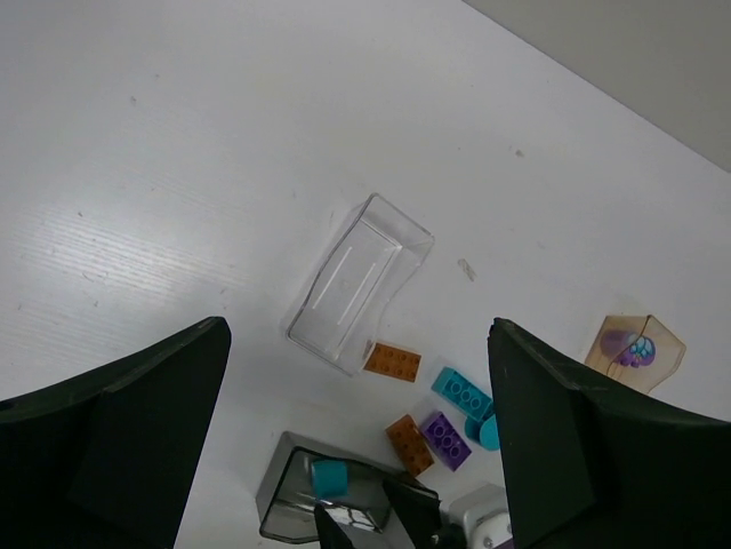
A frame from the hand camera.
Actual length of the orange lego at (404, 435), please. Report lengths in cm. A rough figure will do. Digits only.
6
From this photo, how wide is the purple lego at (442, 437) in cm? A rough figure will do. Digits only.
3
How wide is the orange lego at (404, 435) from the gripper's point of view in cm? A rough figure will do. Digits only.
3
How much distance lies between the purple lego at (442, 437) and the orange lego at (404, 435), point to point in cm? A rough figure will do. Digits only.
4
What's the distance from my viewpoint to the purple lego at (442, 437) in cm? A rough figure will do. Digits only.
49
